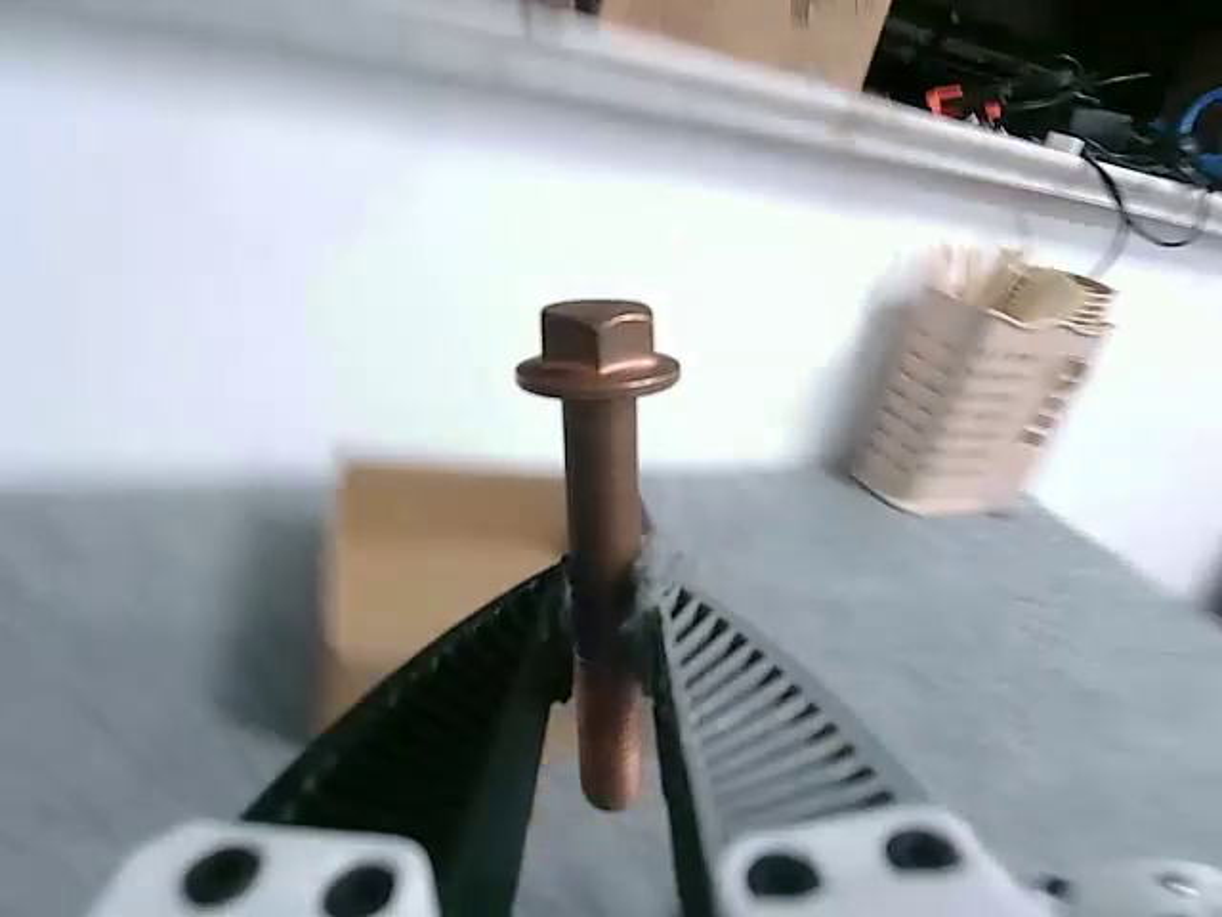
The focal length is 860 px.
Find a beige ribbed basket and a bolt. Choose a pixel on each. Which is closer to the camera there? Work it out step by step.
Beige ribbed basket: pixel (993, 392), depth ≈ 65.3 cm
Bolt: pixel (602, 480), depth ≈ 12.1 cm
Depths: 12.1 < 65.3
Closer: bolt
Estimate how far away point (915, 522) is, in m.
0.686
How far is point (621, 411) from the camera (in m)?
0.118
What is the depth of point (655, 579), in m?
0.125
